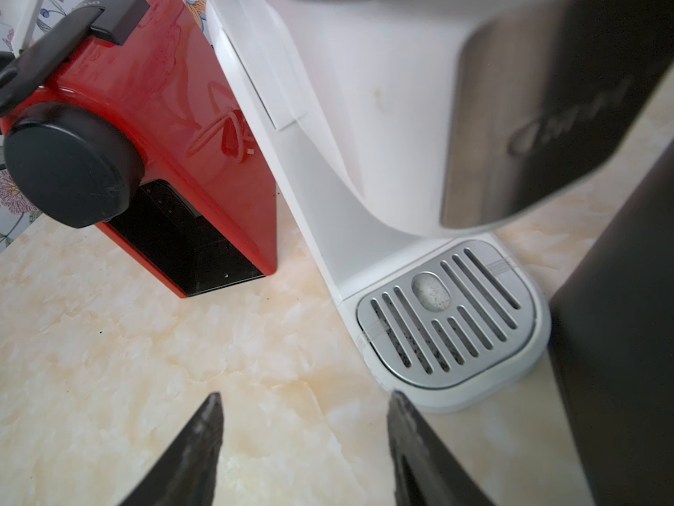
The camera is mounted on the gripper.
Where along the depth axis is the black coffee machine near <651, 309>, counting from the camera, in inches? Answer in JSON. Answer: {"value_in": 4.8}
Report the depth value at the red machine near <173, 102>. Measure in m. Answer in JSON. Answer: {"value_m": 0.194}
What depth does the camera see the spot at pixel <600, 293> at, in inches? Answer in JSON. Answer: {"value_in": 5.9}
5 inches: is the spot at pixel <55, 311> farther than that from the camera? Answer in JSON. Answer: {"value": true}
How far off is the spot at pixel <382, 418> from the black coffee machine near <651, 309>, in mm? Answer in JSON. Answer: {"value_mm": 140}
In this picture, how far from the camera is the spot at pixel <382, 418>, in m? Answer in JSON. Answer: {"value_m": 0.201}
